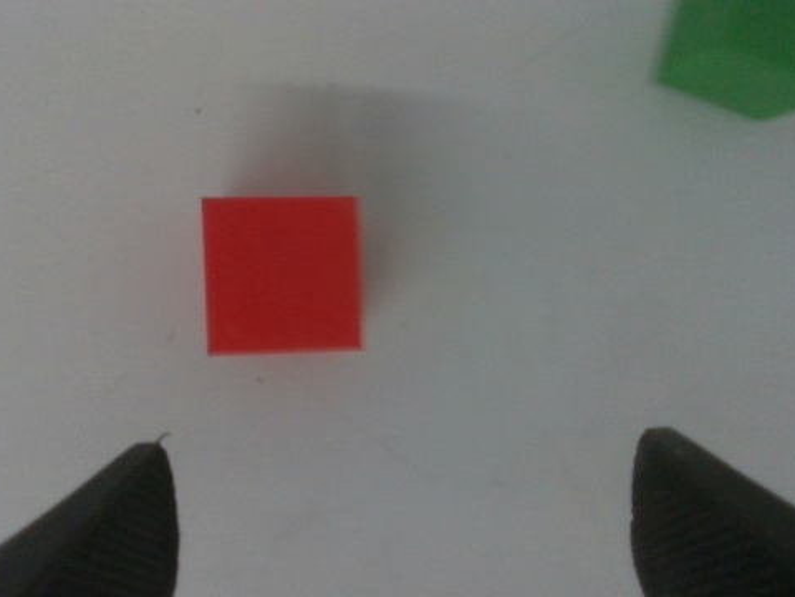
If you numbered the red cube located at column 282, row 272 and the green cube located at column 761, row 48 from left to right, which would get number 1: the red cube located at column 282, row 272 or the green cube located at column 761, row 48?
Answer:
The red cube.
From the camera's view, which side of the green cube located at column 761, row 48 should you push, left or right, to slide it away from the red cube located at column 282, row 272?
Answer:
Left.
